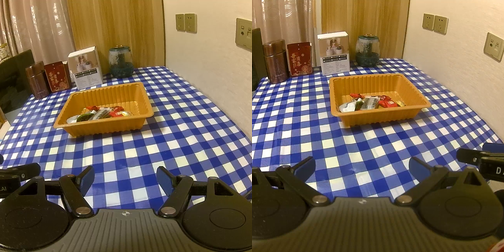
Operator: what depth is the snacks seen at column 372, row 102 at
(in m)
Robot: ~0.426 meters
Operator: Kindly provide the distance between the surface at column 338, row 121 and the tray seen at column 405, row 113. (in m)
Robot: ~0.190 meters
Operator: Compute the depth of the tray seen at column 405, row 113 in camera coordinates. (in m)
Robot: ~0.403 meters
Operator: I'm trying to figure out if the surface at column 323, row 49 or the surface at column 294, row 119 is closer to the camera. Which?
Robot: the surface at column 294, row 119
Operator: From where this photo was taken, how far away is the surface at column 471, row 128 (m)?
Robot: ~0.437 meters
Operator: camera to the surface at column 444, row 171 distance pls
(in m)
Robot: ~0.086 meters
